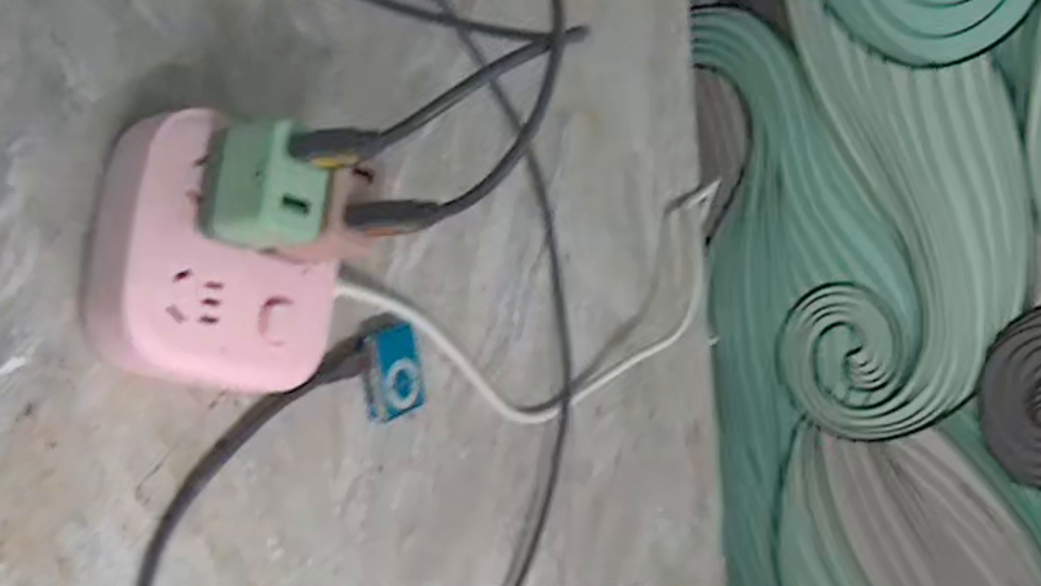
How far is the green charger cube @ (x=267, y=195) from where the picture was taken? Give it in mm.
It's roughly 371 mm from the lens.
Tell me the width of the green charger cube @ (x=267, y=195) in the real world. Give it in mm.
Roughly 46 mm.
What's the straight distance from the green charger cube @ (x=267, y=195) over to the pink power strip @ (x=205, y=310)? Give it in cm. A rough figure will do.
approx 6 cm
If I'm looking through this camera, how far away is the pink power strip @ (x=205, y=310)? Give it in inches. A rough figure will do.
Roughly 16 in from the viewpoint.
